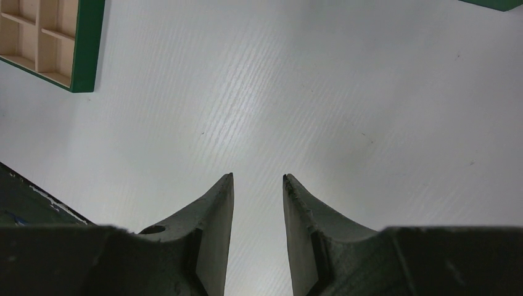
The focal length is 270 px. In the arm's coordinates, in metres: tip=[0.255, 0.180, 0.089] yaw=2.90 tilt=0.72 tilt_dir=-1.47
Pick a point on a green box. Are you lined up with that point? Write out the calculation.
Green box: pixel (49, 28)
Going straight down, the gripper lands at: (285, 149)
Gap right in the picture ≈ -0.230 m
Gap up in the picture ≈ 0.107 m
Picture right, in the arm's axes = (cos(yaw), sin(yaw)) = (cos(2.90), sin(2.90)) = (-0.971, 0.239)
Picture up, in the arm's axes = (-sin(yaw), cos(yaw)) = (-0.239, -0.971)
Move = gap right × picture right + gap up × picture up = -0.230 × (-0.971, 0.239) + 0.107 × (-0.239, -0.971) = (0.198, -0.159) m
New position = tip + move = (0.255, 0.180) + (0.198, -0.159) = (0.453, 0.021) m
Length of the move = √(0.198² + (-0.159)²) = 0.254 m
Lined up (within 0.02 m)? 0.254 ≥ 0.02, so no
